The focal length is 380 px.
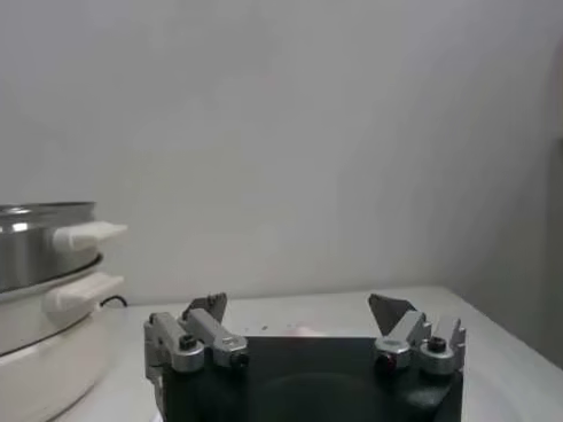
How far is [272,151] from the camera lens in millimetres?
716

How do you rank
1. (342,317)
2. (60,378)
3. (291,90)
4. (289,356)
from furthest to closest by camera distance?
(291,90)
(342,317)
(60,378)
(289,356)

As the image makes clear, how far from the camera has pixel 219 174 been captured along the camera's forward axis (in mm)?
720

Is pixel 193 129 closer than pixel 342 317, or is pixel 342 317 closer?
pixel 342 317

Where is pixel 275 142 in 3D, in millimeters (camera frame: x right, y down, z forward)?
(-11, -129, 714)

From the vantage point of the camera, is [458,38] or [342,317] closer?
[342,317]

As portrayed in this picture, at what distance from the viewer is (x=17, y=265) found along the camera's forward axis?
13.42 inches

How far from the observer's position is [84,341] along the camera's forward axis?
426 millimetres

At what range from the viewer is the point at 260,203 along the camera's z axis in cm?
72.4

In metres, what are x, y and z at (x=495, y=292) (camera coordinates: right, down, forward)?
(0.439, 0.168, 0.764)

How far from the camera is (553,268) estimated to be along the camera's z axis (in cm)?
76.4

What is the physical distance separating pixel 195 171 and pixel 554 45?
729 mm

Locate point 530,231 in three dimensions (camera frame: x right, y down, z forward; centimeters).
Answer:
(50.3, 4.1, 75.4)

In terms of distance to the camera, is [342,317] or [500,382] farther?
[342,317]

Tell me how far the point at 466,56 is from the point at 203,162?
53.9 centimetres

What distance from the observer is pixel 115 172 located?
28.21 inches

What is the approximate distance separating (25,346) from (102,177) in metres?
0.41

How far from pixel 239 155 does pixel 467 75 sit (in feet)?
1.52

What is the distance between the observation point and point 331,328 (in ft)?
1.92

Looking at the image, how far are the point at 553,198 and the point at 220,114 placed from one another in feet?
2.24

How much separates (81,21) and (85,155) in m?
0.25

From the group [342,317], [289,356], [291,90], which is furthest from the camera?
[291,90]

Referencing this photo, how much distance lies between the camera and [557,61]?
0.72m
